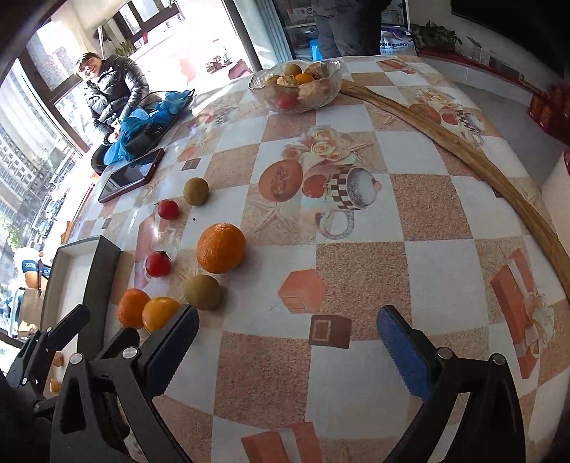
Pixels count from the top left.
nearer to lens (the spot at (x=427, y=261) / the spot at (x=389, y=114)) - the spot at (x=427, y=261)
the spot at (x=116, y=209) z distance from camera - 27 centimeters
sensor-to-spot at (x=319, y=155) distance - 20 centimeters
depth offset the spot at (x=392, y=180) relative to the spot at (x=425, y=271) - 4 centimeters
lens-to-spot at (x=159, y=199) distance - 23 centimeters
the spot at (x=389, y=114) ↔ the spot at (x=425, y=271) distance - 19 centimeters
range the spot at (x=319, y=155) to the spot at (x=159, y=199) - 19 centimeters
